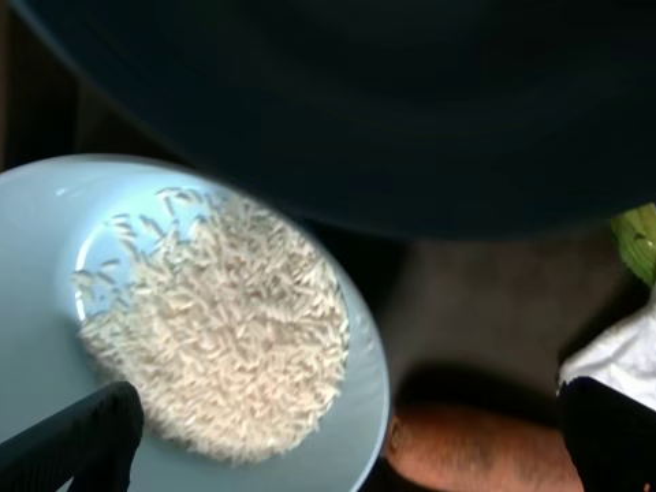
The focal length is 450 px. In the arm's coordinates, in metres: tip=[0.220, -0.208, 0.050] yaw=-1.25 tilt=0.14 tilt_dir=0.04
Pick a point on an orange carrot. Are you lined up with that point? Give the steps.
Orange carrot: pixel (462, 450)
Going straight down, the gripper lands at: (343, 316)
Gap right in the image ≈ 0.039 m
Gap up in the image ≈ -0.045 m
Image right, in the arm's axes = (cos(yaw), sin(yaw)) = (cos(-1.25), sin(-1.25)) = (0.315, -0.949)
Image up, in the arm's axes = (-sin(yaw), cos(yaw)) = (0.949, 0.315)
Move = gap right × image right + gap up × image up = 0.039 × (0.315, -0.949) + (-0.045) × (0.949, 0.315) = (-0.030, -0.051) m
Target = tip + move = (0.220, -0.208) + (-0.030, -0.051) = (0.190, -0.259) m
Distance to move = √((-0.030)² + (-0.051)²) = 0.059 m
Lined up (within 0.02 m)? 0.059 ≥ 0.02, so no
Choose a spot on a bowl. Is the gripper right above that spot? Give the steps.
Bowl: pixel (3, 369)
Going straight down, the gripper lands at: (343, 316)
Gap right in the image ≈ -0.101 m
Gap up in the image ≈ -0.014 m
Image right, in the arm's axes = (cos(yaw), sin(yaw)) = (cos(-1.25), sin(-1.25)) = (0.315, -0.949)
Image up, in the arm's axes = (-sin(yaw), cos(yaw)) = (0.949, 0.315)
Move = gap right × image right + gap up × image up = -0.101 × (0.315, -0.949) + (-0.014) × (0.949, 0.315) = (-0.045, 0.091) m
Target = tip + move = (0.220, -0.208) + (-0.045, 0.091) = (0.175, -0.117) m
Distance to move = √((-0.045)² + 0.091²) = 0.102 m
Lined up (within 0.02 m)? 0.102 ≥ 0.02, so no
